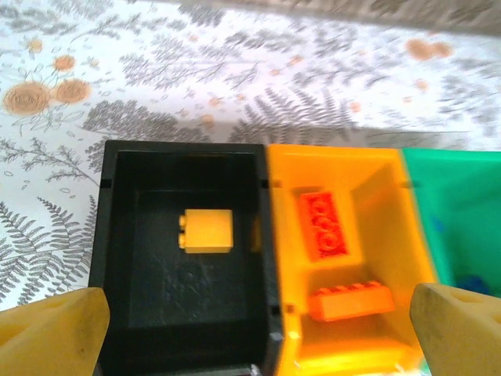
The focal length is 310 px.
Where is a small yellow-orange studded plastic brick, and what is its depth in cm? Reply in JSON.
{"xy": [207, 227], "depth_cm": 25.4}
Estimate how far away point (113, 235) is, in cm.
20.8
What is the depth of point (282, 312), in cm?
19.7
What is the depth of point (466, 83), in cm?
43.3
